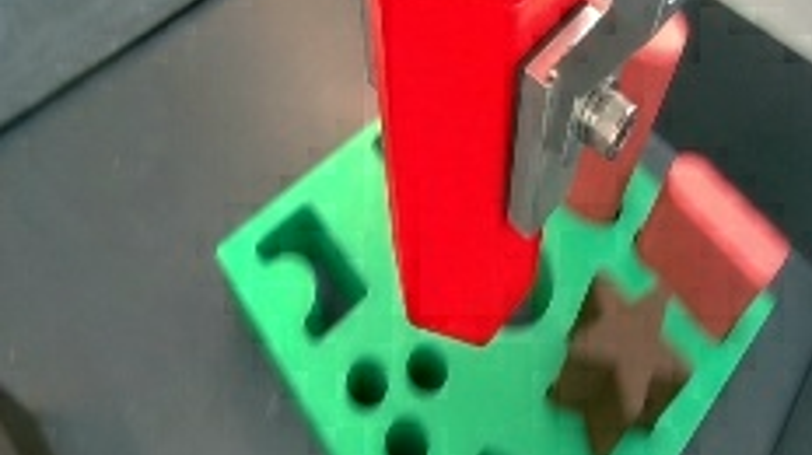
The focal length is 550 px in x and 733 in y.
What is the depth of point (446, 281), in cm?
16.9
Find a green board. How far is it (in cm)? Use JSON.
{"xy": [414, 421], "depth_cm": 27.8}
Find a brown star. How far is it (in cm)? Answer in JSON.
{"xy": [621, 372], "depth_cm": 23.6}
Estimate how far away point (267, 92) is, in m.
0.43
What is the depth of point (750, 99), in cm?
37.1
